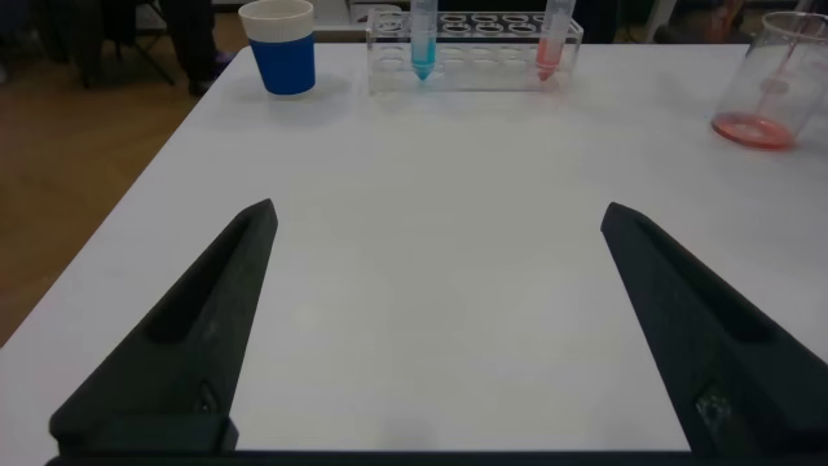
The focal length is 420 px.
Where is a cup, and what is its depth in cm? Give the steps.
Location: (277, 20)
Opposite edges: (251, 48), (313, 46)
Size in the image = sqrt((313 - 251)^2 + (48 - 46)^2) = 62 px
Real size ≈ 6.5 cm
Distance from the camera = focal length * real size / size in the image = 420 * 6.5 / 62 = 44.0 cm
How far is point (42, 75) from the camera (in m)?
2.232
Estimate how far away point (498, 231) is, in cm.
32.1
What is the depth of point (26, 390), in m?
0.226
